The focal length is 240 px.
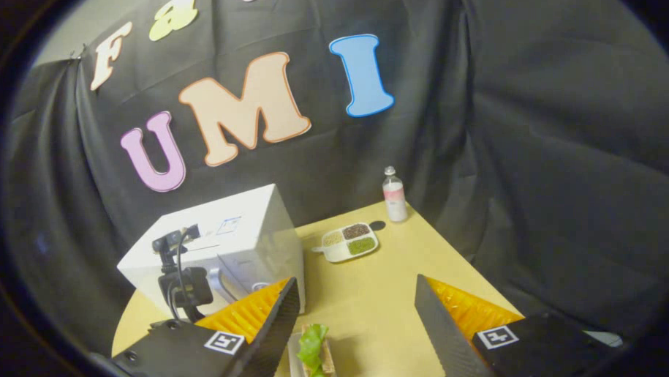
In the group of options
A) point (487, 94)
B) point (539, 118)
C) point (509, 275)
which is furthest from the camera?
point (509, 275)

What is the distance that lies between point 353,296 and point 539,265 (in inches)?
27.35

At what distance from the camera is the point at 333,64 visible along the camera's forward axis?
0.62 meters

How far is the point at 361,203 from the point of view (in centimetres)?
83.6

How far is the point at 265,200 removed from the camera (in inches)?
20.52

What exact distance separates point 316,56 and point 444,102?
1.553ft

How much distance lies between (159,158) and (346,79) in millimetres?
726

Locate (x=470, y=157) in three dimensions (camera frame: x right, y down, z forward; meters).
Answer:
(0.532, -0.137, 0.799)

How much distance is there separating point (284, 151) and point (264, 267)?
0.45m

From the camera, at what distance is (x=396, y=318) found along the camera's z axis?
1.301 ft

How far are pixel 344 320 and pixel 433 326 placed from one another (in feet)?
1.33

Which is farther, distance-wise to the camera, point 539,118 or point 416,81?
point 416,81

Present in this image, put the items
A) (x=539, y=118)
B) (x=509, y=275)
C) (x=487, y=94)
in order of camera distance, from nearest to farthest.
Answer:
(x=539, y=118) < (x=487, y=94) < (x=509, y=275)

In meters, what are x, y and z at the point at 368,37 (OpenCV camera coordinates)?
(0.094, -0.535, 0.584)

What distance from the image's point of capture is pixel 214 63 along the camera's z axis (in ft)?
1.85

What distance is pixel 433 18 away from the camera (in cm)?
53.8

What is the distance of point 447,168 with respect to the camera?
32.80 inches

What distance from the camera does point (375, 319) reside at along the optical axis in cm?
40.9

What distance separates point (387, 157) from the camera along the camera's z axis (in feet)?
2.53

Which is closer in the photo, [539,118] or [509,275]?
[539,118]

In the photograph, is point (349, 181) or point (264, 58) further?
point (349, 181)

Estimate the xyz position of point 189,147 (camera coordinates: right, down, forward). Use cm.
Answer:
(-49.7, -15.3, 67.0)

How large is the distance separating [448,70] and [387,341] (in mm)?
910
